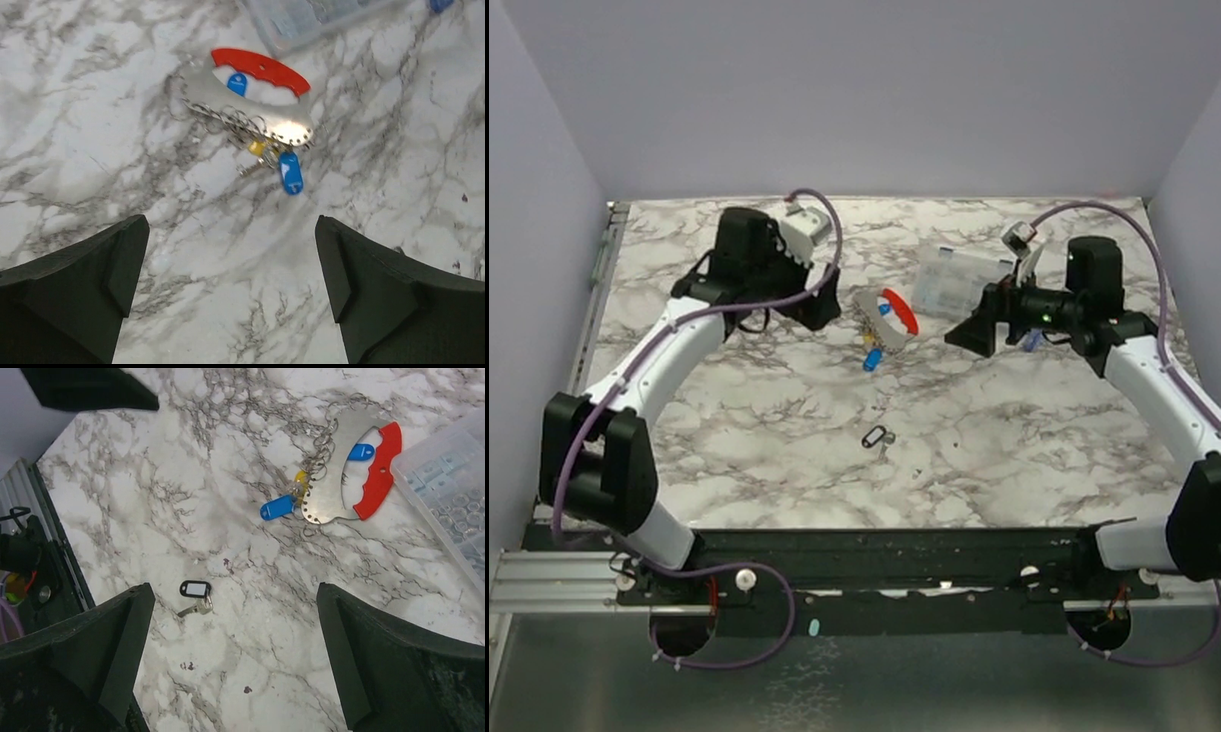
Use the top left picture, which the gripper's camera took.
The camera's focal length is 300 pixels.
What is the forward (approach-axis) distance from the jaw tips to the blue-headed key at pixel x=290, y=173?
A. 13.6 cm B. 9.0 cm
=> A.
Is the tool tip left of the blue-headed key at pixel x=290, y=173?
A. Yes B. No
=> A.
